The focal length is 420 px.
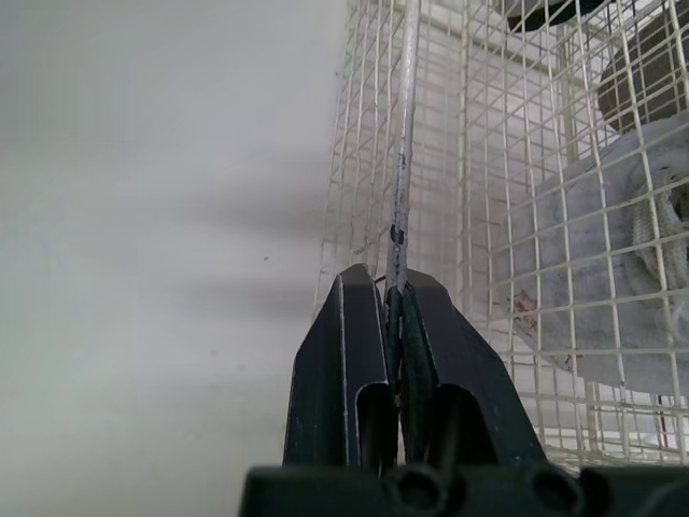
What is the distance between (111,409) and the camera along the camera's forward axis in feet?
0.470

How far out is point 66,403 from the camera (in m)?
0.140

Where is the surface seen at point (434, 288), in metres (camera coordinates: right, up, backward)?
(0.017, -0.006, -0.080)

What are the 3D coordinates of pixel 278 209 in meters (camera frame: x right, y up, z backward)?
(-0.028, 0.020, -0.178)

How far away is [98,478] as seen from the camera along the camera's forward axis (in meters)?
0.138

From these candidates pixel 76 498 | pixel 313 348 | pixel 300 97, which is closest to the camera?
pixel 313 348

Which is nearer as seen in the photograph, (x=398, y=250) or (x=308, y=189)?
(x=398, y=250)

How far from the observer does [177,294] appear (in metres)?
0.158

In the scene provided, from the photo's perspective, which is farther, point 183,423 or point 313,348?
point 183,423

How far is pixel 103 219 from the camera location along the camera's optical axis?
157 mm

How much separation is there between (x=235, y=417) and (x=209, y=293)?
4.7 cm

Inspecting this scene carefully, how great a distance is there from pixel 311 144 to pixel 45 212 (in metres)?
0.106

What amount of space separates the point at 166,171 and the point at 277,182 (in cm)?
4.4

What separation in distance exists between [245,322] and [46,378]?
0.222 feet

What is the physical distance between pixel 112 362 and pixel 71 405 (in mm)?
18

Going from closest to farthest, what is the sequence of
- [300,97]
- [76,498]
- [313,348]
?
[313,348] → [76,498] → [300,97]

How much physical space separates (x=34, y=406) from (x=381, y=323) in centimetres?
13.2

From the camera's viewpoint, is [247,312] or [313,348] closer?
[313,348]

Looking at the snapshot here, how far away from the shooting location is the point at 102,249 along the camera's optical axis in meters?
0.154

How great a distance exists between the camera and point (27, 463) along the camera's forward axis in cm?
13.3

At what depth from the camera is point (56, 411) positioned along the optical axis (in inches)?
5.46

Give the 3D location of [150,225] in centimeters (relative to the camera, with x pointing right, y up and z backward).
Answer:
(-7.4, 1.2, -16.1)

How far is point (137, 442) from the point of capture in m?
0.143
